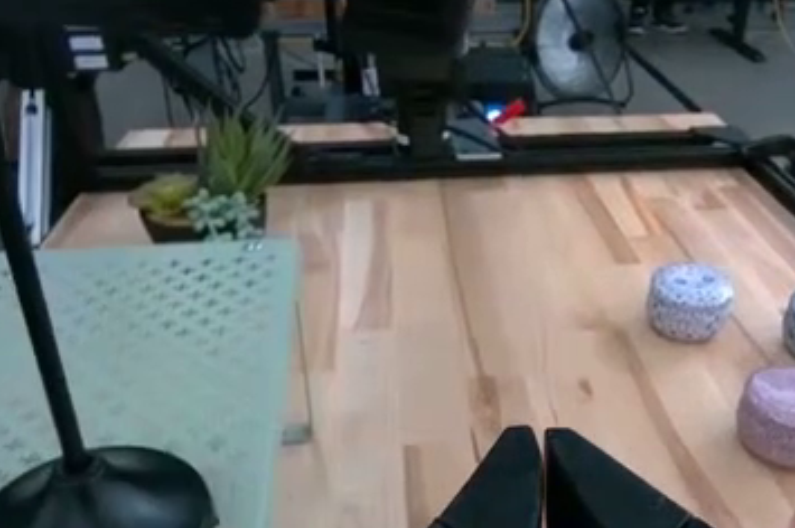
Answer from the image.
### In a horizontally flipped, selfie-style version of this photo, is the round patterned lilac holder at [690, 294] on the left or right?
left

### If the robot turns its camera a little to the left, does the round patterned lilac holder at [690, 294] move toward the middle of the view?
no

